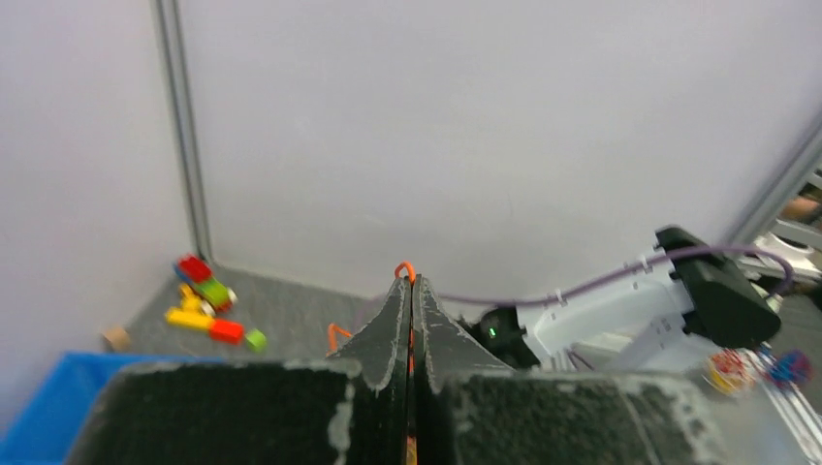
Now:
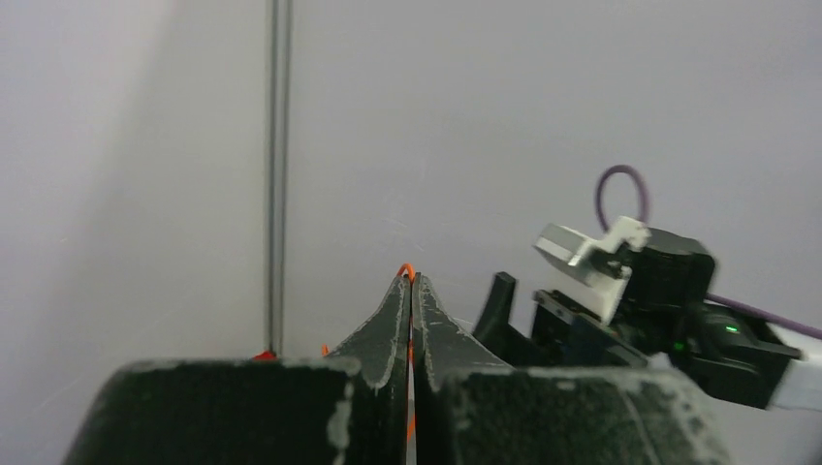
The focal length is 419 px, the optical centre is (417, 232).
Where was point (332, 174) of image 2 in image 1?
[235, 77]
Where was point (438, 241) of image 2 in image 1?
[346, 144]
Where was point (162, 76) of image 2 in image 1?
out of view
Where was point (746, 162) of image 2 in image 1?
[618, 64]
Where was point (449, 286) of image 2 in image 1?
[360, 186]
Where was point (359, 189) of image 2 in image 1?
[263, 92]
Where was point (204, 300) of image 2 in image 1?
[115, 206]
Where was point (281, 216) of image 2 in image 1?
[189, 121]
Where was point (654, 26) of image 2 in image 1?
out of view
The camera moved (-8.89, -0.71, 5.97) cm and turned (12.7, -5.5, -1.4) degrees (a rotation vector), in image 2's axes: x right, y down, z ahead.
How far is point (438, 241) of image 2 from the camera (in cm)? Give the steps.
In image 1: (346, 144)
Lens distortion: small
Corrected for the turn = (346, 144) rotated by (-12.7, 5.5, 1.4) degrees = (389, 237)
Disparity in x = 389 − 438 = -49 px
Pixels from centre = 389 − 417 = -28 px
Depth = (focal length × move right − pixels from centre × move ahead) / disparity = (419 × (-8.89) − (-28) × 5.97) / (-49) = (-3724.91 − (-167.16)) / (-49) = -3557.75 / (-49) = 72.6 cm
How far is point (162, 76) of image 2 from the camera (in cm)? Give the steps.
In image 1: out of view, so can't triangulate
Depth ≈ 46.1 cm
